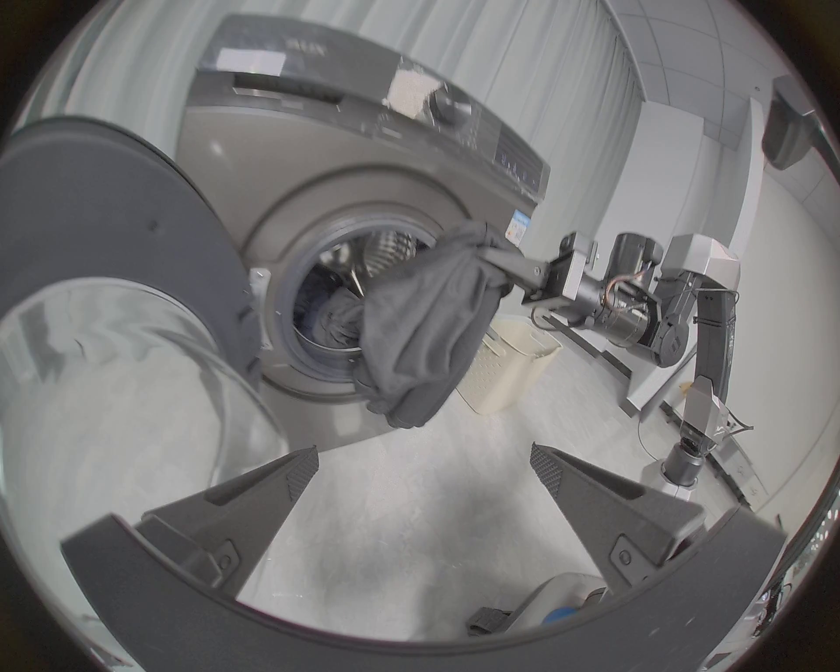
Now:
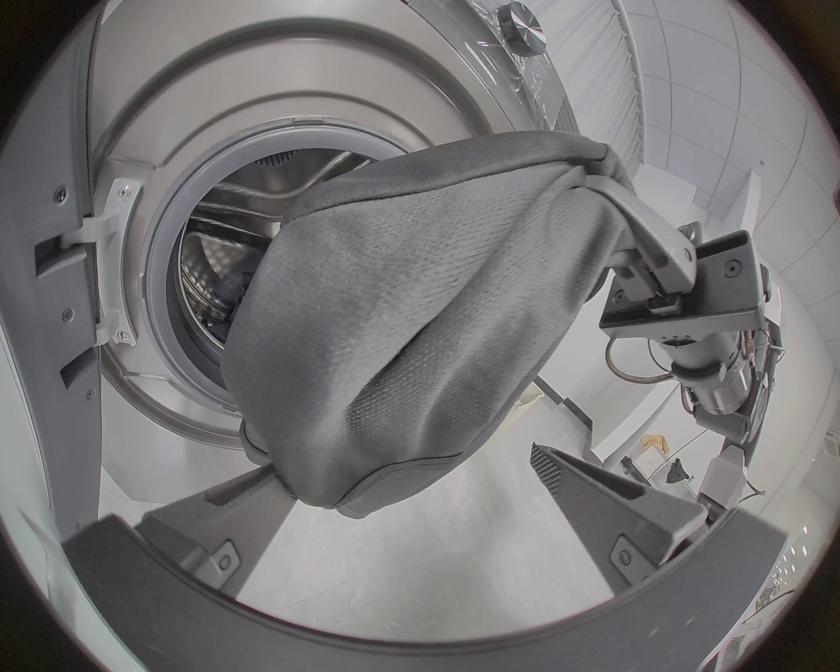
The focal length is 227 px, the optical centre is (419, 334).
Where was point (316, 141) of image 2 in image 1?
[353, 232]
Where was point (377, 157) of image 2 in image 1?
[385, 229]
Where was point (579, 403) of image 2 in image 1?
[616, 354]
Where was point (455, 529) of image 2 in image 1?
[492, 465]
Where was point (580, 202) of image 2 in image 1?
[465, 259]
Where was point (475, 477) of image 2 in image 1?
[509, 424]
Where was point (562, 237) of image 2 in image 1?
[456, 278]
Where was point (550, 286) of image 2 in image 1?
[455, 295]
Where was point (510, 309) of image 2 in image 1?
[441, 307]
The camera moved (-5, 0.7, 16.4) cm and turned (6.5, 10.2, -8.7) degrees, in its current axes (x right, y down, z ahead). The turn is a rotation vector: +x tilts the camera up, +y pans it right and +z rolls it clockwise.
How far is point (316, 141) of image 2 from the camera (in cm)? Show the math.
Match in image 1: (353, 232)
Lens distortion: too large to triangulate
Depth ≈ 11.3 cm
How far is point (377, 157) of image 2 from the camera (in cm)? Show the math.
Match in image 1: (385, 229)
Lens distortion: too large to triangulate
Depth ≈ 14.0 cm
